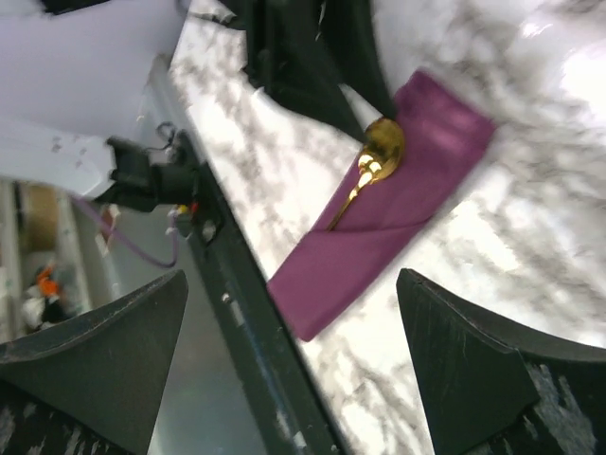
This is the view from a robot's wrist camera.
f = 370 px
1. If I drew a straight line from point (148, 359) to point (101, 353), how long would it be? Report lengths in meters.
0.027
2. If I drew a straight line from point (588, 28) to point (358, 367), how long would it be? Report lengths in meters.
0.308
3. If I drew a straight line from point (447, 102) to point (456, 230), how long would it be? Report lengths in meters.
0.093
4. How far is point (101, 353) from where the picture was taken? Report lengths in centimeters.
8.8
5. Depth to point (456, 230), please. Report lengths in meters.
0.279
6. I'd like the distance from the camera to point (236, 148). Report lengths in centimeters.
50.1
